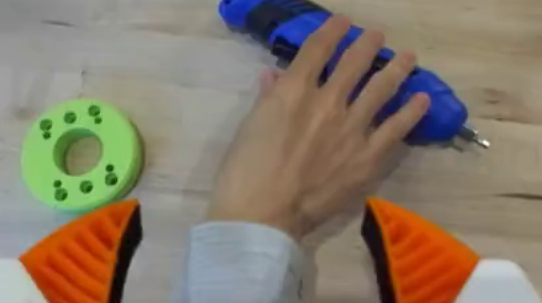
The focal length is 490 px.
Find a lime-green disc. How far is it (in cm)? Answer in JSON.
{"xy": [80, 118], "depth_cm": 37.0}
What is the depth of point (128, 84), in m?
0.389
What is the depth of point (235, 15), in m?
0.360
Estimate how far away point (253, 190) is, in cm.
28.4
